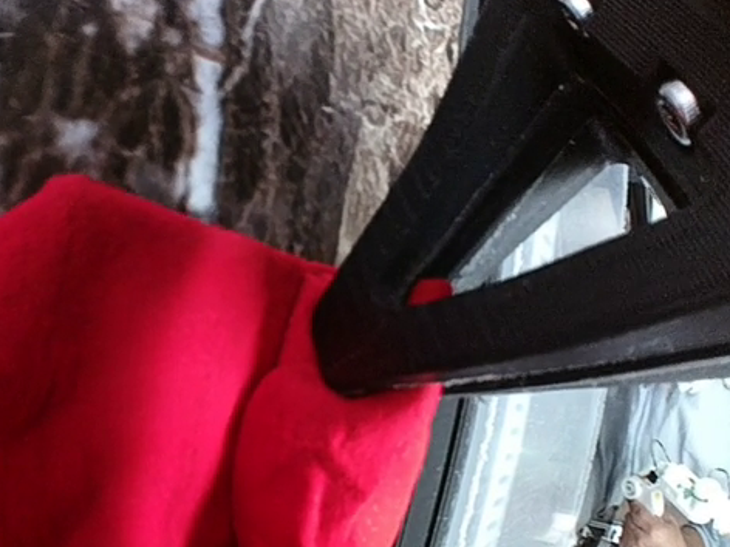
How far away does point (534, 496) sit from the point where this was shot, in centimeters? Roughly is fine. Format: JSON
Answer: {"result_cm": 29}
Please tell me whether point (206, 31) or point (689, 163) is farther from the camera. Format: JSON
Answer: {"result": "point (206, 31)"}
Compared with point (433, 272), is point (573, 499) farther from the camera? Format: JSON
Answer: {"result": true}
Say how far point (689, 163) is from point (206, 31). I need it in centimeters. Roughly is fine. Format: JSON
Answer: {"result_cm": 7}
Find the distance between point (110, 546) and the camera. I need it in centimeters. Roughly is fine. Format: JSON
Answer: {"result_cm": 6}
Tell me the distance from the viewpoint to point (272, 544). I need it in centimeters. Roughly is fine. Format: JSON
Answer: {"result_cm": 7}
